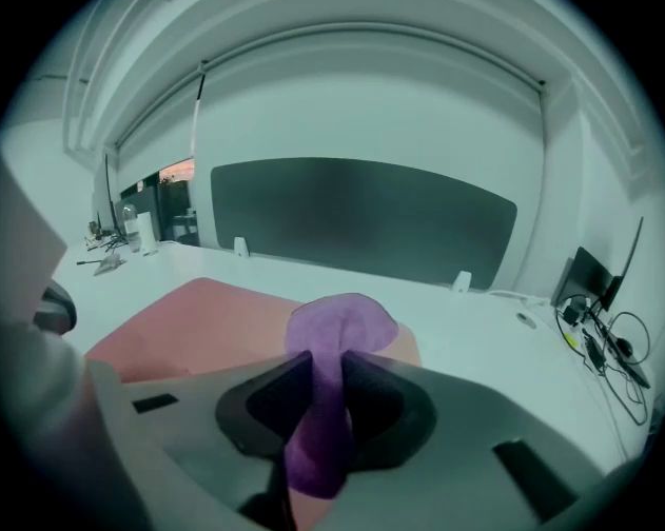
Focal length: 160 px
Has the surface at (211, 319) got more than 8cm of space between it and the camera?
Yes
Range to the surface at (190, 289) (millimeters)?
Approximately 252mm
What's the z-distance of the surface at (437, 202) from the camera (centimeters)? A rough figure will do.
Approximately 28cm
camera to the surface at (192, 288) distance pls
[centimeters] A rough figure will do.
Approximately 26cm
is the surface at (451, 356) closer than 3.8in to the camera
No
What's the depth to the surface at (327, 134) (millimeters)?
Approximately 493mm
